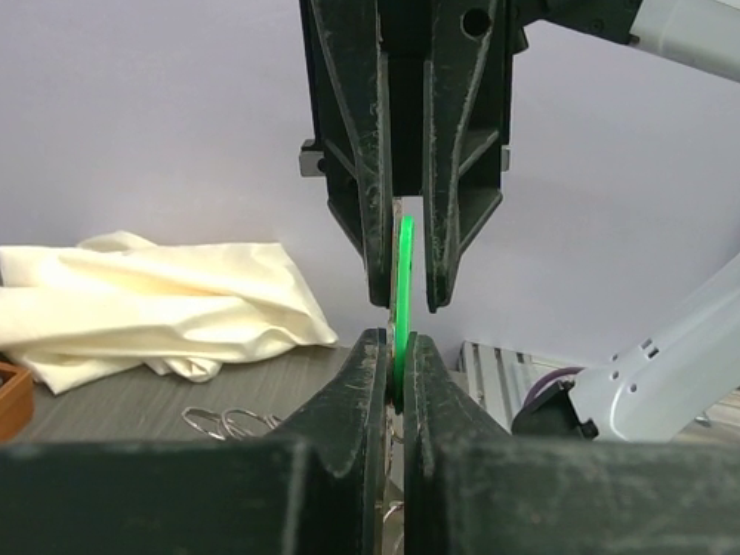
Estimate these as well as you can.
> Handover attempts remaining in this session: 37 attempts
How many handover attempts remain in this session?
There are 37 handover attempts remaining in this session.
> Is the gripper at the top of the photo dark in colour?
Yes, it is dark.
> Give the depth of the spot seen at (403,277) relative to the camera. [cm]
14.2
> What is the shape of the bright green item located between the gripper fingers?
A long, thin strip
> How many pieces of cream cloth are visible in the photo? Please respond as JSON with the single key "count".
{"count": 1}
